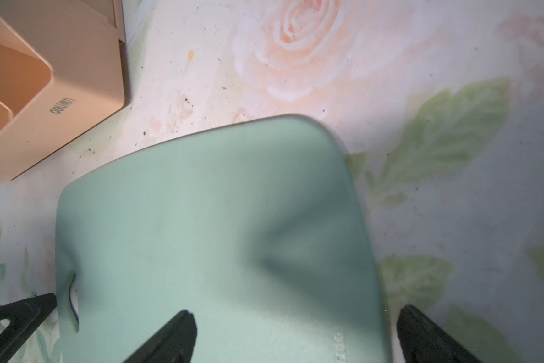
the green cutting board @ (x=217, y=226) left-right relation to gripper: left
axial distance tip to the green cutting board @ (x=217, y=226) (cm): 5.3
Up/down to aim the fingers at the peach file organizer @ (x=54, y=68) (camera frame): up
left or right from the gripper to the peach file organizer @ (x=54, y=68): left
